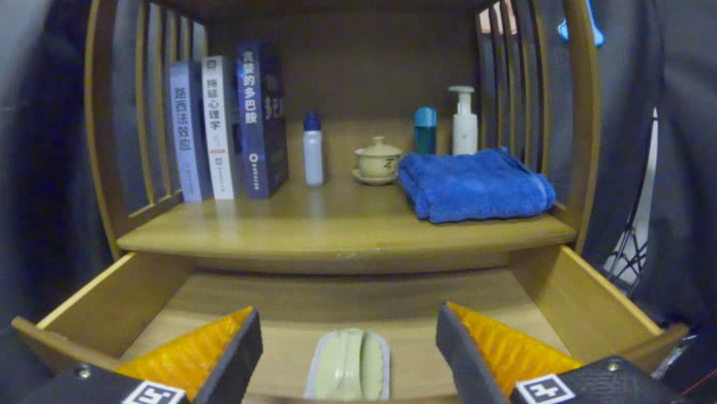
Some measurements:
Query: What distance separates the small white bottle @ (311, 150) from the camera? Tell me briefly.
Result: 549 mm from the camera.
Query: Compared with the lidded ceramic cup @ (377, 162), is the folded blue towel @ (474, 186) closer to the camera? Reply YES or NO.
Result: YES
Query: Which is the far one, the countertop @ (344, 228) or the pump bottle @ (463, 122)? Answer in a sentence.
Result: The pump bottle is the farther one.
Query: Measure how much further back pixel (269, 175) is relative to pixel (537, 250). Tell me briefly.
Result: Estimated 120 mm.
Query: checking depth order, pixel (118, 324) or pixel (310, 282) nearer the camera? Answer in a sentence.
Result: I'd say pixel (118, 324).
